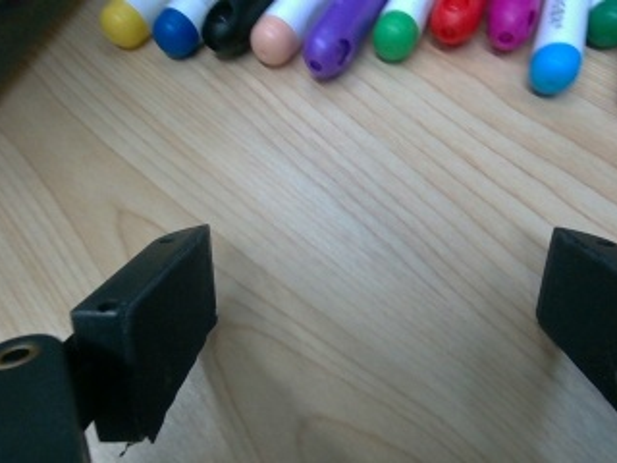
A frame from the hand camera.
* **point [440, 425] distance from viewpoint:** 3.5 inches.
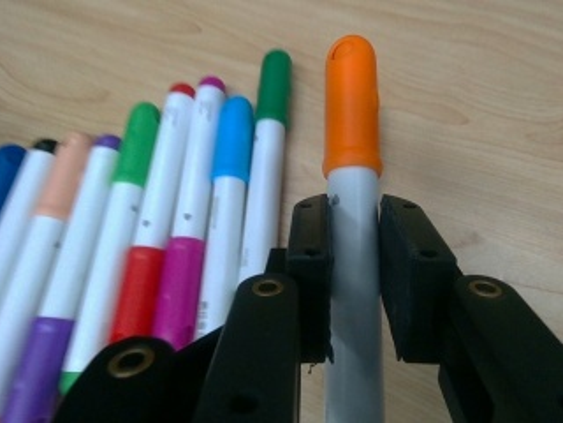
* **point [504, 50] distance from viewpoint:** 7.8 inches.
